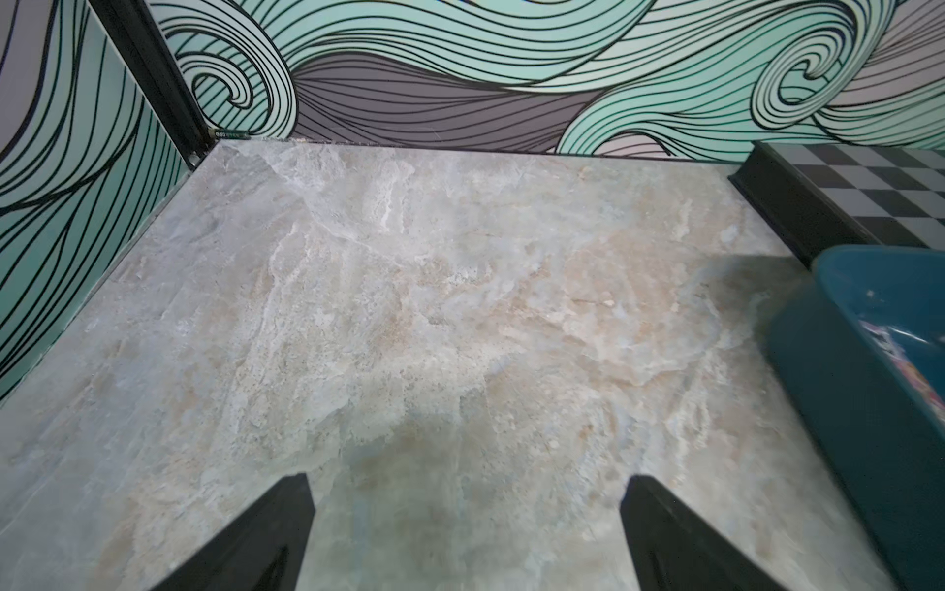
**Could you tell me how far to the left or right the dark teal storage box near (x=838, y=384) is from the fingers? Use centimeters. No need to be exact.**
right by 22 centimetres

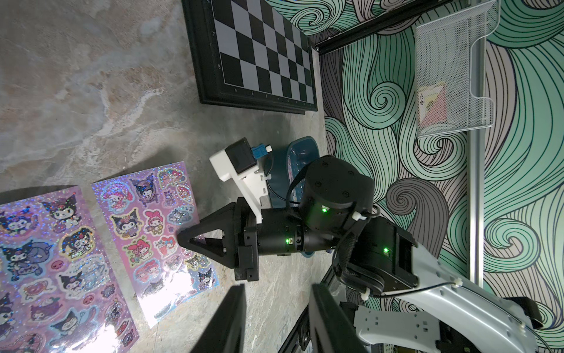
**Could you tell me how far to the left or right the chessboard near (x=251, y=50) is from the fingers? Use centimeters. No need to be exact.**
left by 5 centimetres

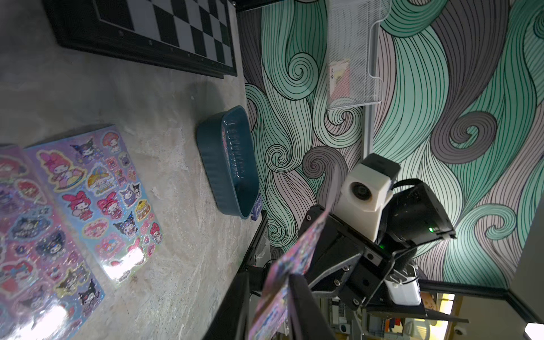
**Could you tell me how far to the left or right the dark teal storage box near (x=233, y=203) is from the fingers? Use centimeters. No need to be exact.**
left by 8 centimetres

